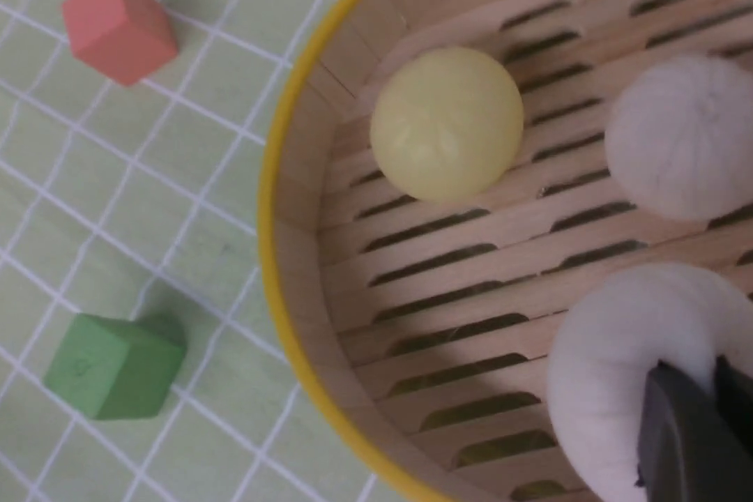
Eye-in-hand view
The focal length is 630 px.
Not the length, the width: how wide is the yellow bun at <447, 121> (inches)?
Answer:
About 2.2 in.
